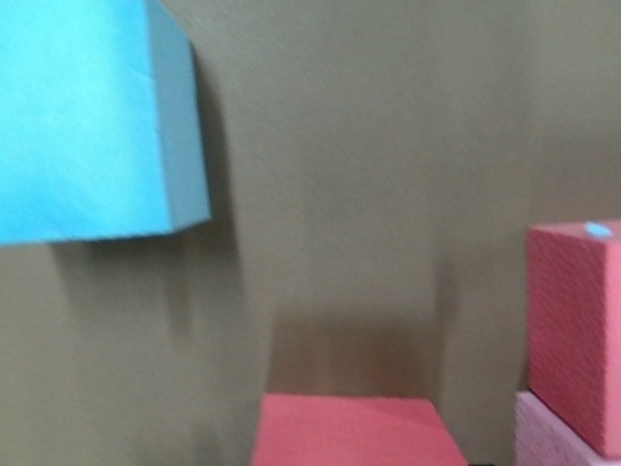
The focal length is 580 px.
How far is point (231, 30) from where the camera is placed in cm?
19.8

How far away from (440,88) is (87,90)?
0.375 feet

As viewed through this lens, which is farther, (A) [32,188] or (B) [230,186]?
(B) [230,186]

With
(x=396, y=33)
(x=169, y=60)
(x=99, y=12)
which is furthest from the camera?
(x=396, y=33)

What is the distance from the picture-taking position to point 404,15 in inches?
7.78

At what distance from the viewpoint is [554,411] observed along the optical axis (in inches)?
7.23

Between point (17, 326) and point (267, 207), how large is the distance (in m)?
0.099

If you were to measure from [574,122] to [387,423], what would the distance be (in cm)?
12.2

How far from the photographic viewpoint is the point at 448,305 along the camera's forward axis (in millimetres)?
204

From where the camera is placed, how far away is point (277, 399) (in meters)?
0.201

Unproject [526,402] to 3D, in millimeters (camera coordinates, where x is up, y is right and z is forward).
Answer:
(-61, 78, 200)

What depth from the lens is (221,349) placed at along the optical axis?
20.6 centimetres

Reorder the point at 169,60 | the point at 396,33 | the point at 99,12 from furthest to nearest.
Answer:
the point at 396,33 → the point at 169,60 → the point at 99,12

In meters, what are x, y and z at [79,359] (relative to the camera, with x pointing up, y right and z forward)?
(-0.046, -0.083, 0.207)

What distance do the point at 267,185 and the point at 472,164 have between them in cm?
7.2

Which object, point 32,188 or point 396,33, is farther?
point 396,33

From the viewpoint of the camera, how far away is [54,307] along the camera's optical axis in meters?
0.206

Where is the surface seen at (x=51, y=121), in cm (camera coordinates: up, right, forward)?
(2.7, -6.3, 14.4)

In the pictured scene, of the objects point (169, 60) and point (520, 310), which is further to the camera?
point (520, 310)

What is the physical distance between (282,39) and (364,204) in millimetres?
62

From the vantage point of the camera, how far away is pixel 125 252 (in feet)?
0.667

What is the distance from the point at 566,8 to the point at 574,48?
14mm

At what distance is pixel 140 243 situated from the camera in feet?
0.666
